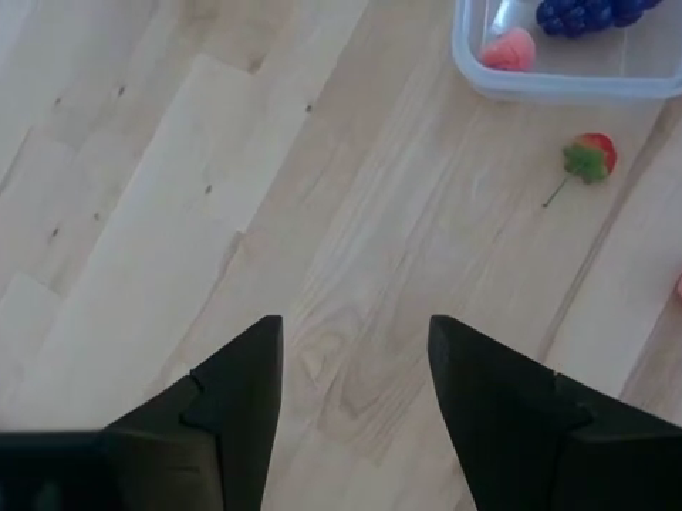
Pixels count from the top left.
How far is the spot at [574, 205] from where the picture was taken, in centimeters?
27.1 centimeters
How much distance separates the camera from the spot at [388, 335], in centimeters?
27.6 centimeters
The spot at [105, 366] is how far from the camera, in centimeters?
29.6 centimeters
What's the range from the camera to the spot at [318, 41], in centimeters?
30.2 centimeters
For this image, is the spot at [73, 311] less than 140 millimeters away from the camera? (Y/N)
N
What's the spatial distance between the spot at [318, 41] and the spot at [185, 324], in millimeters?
204 millimeters
